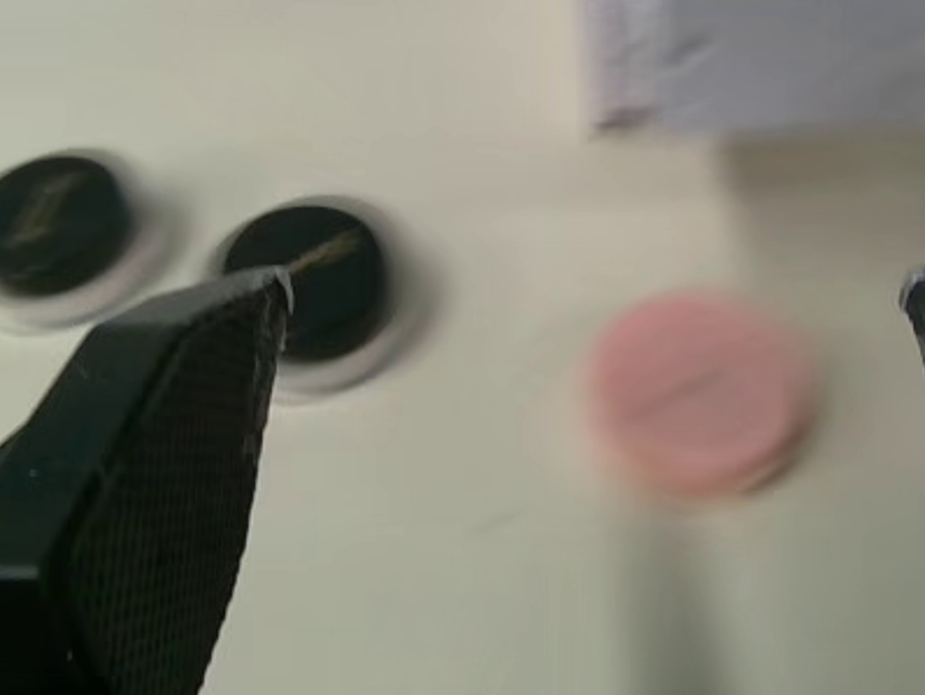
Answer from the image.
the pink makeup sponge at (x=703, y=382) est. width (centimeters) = 5.6
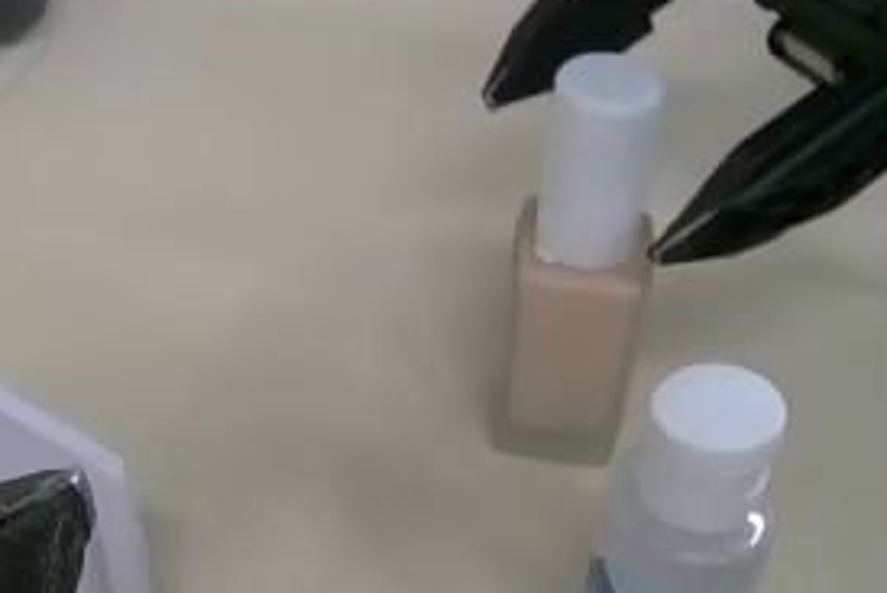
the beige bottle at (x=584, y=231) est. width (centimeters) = 3.2
